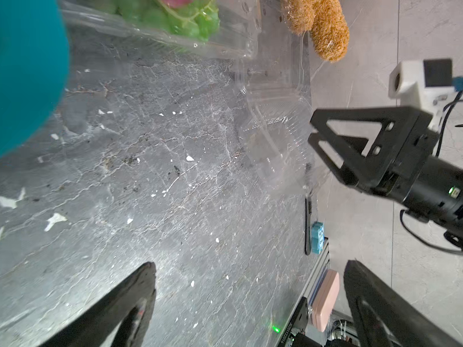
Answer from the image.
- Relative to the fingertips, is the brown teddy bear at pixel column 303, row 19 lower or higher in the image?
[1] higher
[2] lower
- 1
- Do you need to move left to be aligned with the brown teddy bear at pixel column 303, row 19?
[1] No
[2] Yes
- 1
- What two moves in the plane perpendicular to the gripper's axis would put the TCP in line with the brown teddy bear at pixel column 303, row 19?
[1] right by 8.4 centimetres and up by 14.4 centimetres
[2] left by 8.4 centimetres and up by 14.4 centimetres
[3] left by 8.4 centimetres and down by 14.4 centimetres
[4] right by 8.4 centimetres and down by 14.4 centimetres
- 1
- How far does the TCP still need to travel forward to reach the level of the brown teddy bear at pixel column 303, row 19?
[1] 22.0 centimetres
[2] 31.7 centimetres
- 2
